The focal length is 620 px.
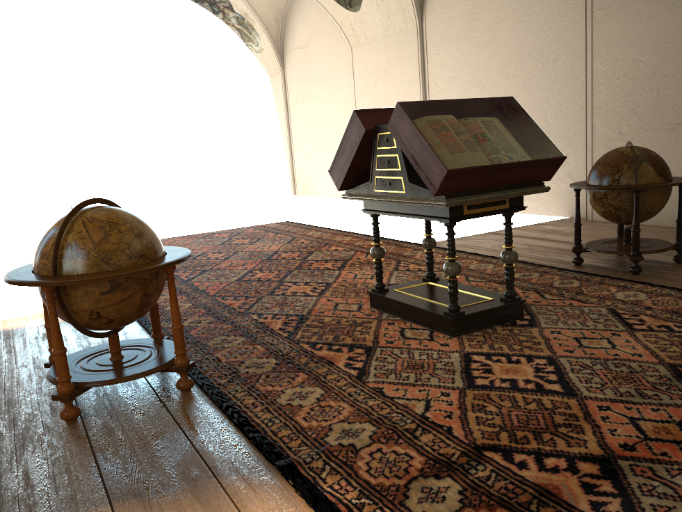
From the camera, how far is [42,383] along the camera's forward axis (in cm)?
491

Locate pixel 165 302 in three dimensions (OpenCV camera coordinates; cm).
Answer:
(-204, 55, 717)

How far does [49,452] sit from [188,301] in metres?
3.51

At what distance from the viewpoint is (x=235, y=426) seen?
3.83 metres

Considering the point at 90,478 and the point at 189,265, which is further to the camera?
the point at 189,265

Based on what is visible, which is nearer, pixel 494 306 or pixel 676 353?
pixel 676 353

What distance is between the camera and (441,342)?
504 centimetres

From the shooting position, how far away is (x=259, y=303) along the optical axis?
22.2ft

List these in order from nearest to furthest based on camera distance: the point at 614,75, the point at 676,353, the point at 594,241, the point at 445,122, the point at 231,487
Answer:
the point at 231,487 → the point at 676,353 → the point at 445,122 → the point at 594,241 → the point at 614,75

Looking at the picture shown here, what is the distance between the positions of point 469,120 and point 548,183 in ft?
23.9

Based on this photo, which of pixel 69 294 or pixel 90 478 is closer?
pixel 90 478

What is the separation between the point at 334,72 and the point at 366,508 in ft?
54.8

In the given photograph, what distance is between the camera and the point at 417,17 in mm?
14208

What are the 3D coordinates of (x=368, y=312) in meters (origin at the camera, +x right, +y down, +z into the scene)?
(0.27, 0.56, 6.11)

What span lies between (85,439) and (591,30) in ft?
32.7

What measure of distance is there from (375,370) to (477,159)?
1779 millimetres

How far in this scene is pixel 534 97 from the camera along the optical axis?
1174 cm

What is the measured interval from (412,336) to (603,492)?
99.6 inches

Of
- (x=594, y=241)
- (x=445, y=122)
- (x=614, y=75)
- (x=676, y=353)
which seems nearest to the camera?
(x=676, y=353)

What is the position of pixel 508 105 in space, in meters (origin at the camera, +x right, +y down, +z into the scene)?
(1.46, -1.31, 5.40)

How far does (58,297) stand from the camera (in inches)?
159

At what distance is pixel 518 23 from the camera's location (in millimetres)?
11809

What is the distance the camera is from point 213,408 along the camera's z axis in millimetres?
4147
